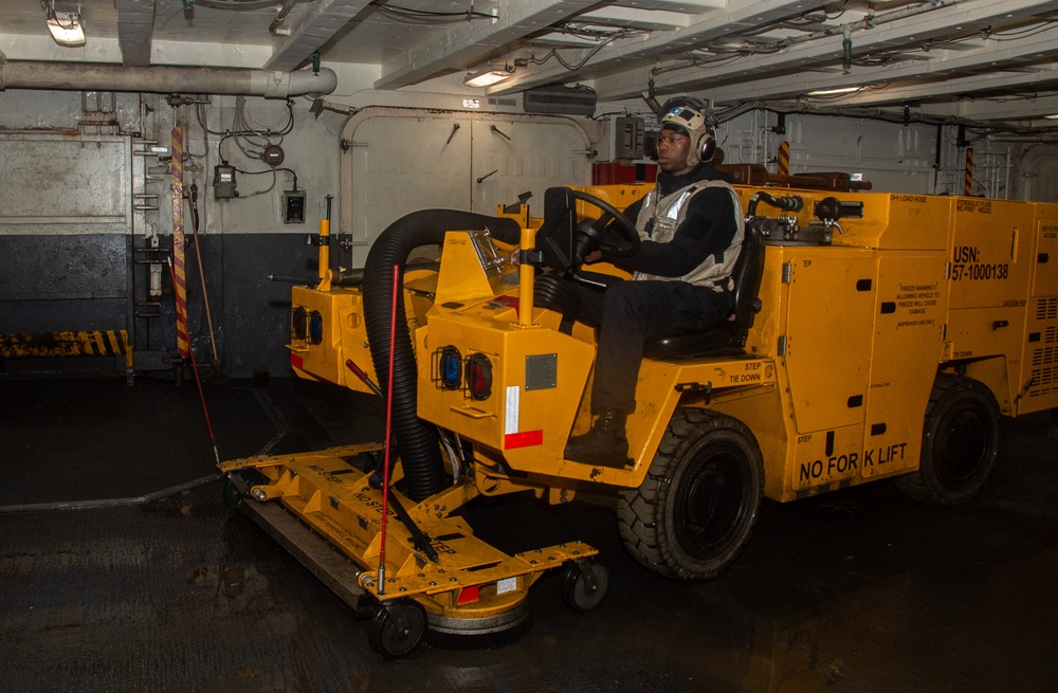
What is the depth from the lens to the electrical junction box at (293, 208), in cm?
1035.2
